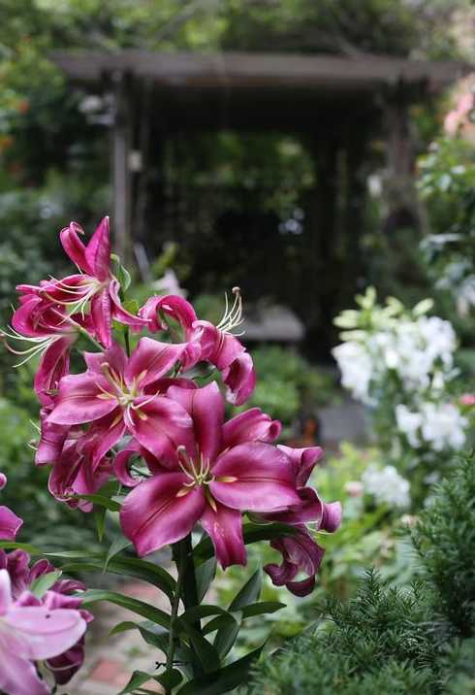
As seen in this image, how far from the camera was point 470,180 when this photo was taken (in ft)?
8.15

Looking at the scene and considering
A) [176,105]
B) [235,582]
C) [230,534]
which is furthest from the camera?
[176,105]

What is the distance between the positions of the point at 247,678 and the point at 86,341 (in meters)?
0.49

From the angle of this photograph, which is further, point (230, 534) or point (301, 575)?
point (301, 575)

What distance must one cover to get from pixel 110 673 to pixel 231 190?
303 inches

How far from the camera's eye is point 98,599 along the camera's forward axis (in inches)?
38.2

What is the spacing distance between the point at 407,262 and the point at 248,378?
260 inches

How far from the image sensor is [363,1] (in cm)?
838

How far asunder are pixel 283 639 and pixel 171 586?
1.48 meters

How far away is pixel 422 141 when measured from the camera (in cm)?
984

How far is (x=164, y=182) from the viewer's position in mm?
9305

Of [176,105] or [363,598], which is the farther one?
[176,105]

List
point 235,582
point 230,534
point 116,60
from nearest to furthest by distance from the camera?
point 230,534
point 235,582
point 116,60

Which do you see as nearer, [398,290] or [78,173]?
[398,290]

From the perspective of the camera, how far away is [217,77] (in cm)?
660

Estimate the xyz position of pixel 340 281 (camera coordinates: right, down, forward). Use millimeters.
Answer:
(1037, -657, 8008)

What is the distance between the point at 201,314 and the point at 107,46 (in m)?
3.79

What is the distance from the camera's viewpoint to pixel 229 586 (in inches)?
125

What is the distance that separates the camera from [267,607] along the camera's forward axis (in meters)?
1.04

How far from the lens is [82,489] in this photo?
95 cm

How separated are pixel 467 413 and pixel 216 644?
179cm

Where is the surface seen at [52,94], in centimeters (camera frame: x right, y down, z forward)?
(-215, -294, 927)

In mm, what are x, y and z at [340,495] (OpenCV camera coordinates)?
(406, 581, 3133)
